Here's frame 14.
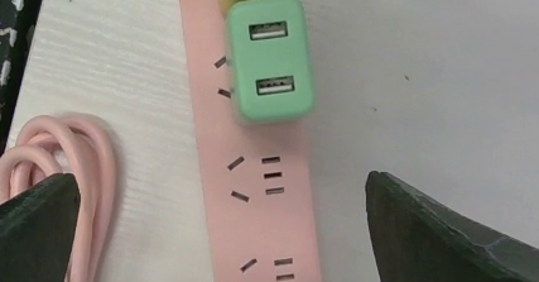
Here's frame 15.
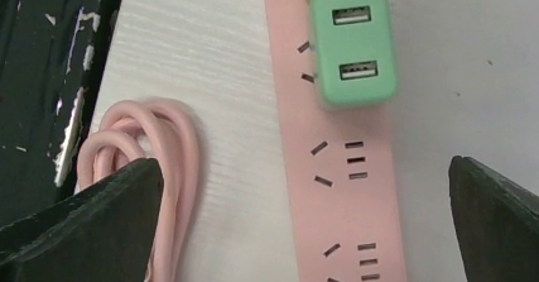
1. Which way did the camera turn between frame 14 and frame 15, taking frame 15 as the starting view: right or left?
right
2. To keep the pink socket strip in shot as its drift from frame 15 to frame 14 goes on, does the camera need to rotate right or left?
left
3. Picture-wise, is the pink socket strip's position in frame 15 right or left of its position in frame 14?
right
